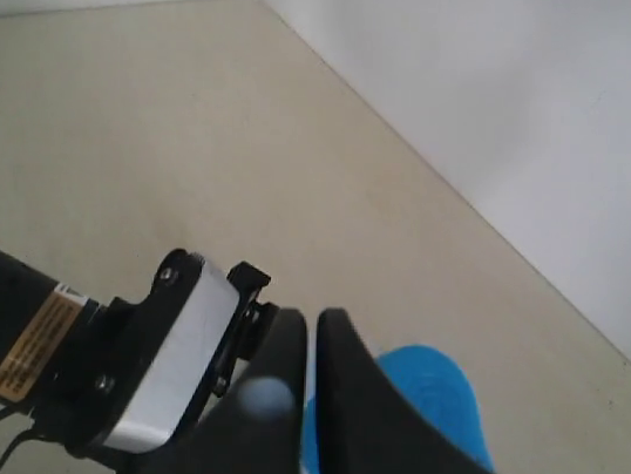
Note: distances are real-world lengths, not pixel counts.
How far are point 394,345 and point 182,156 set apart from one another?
0.857 feet

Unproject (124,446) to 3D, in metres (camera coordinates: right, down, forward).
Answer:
(-0.062, 0.068, 0.197)

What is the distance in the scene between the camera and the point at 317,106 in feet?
2.14

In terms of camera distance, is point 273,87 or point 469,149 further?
point 273,87

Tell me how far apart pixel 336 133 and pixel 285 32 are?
209mm

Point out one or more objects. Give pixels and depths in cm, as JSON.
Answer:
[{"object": "white wall", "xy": [514, 90], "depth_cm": 49.9}]

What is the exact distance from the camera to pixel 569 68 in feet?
1.48

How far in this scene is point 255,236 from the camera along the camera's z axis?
1.640 ft

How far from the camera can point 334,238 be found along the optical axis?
20.54 inches

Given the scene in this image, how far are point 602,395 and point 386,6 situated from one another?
16.27 inches

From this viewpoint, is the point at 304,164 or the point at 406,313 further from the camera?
the point at 304,164

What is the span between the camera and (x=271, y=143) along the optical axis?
587mm

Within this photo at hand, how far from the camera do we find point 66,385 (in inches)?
9.17

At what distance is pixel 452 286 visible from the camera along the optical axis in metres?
0.52

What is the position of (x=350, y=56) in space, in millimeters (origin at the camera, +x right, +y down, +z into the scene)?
(40, -210, 662)

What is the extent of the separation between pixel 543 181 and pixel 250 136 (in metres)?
0.28

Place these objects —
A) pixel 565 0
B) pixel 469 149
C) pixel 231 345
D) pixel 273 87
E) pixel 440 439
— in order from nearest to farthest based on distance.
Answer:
pixel 440 439, pixel 231 345, pixel 565 0, pixel 469 149, pixel 273 87

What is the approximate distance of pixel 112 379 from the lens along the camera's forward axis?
200mm
